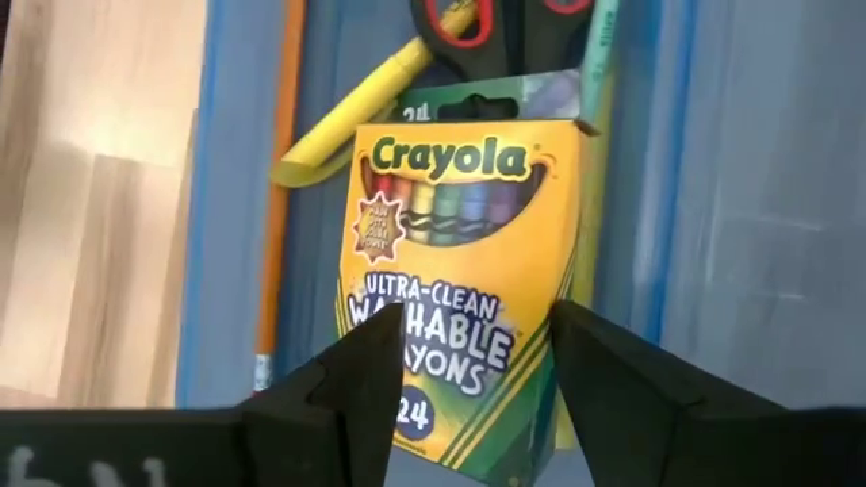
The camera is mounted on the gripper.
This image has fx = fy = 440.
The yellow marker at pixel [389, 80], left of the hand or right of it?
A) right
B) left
B
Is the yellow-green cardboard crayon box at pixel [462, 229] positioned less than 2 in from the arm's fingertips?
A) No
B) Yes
B
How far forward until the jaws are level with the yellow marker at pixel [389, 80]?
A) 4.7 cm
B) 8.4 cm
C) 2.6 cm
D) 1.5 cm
A
